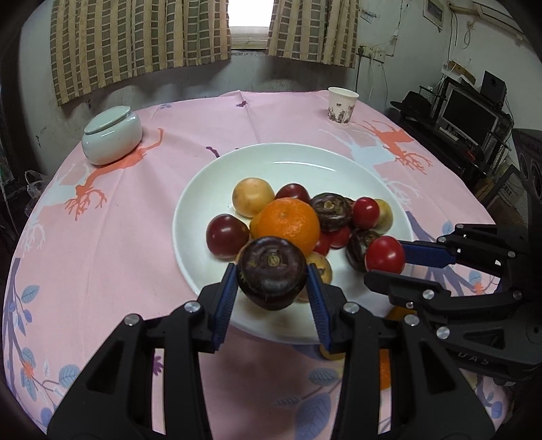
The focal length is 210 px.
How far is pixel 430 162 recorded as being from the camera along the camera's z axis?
13.82 inches

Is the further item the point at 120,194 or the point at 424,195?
the point at 424,195

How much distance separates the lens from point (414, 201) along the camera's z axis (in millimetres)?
277

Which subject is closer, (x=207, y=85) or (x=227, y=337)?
(x=227, y=337)

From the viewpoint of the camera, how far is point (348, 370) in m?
0.048

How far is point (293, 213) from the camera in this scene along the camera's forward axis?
144 mm

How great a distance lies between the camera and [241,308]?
0.506 feet

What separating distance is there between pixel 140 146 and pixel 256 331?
39.5 centimetres

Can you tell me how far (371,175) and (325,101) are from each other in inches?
15.51

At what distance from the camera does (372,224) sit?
7.39 inches

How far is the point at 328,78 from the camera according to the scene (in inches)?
37.50

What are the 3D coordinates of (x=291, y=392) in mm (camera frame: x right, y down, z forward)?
(17, 140, 119)

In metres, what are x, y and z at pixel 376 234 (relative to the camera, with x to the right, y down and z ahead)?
(0.107, 0.019, 0.193)

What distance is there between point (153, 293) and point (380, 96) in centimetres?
149.6

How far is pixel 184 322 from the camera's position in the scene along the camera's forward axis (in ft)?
0.216

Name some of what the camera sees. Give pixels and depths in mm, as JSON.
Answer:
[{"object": "dark purple round fruit", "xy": [272, 272], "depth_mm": 107}, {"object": "pink patterned cloth", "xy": [102, 236], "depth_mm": 195}, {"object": "paper cup", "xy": [342, 106], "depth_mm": 397}, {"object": "white plate", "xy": [305, 165], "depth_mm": 287}, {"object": "pale lidded jar", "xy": [112, 135], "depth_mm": 273}]

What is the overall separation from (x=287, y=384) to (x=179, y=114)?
21.24 inches

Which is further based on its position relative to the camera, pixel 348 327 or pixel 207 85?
pixel 207 85
